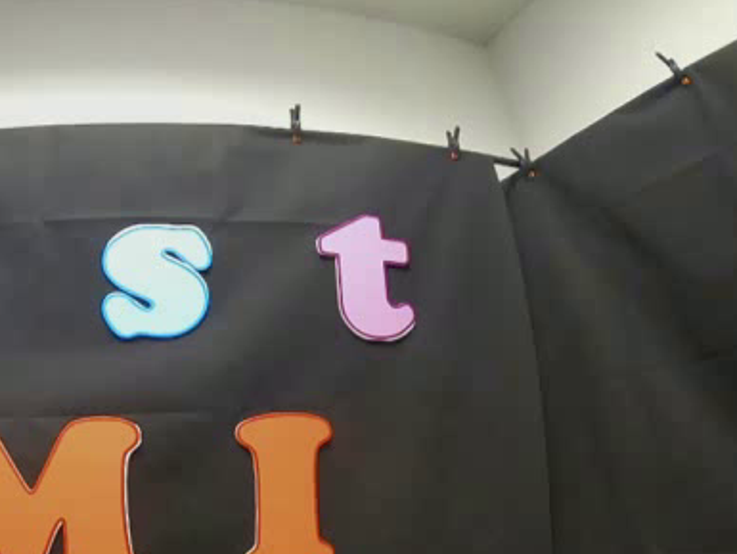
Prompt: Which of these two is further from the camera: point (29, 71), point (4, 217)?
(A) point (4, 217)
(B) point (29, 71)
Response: B

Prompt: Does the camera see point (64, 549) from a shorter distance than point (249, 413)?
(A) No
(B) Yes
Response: B

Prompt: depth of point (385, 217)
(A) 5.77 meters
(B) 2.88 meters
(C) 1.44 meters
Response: C

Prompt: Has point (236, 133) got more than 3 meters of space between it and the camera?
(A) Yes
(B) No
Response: B

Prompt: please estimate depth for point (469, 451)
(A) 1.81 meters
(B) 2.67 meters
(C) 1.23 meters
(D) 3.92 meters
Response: C

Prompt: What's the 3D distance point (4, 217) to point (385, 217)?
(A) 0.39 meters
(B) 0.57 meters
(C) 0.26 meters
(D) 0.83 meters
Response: D

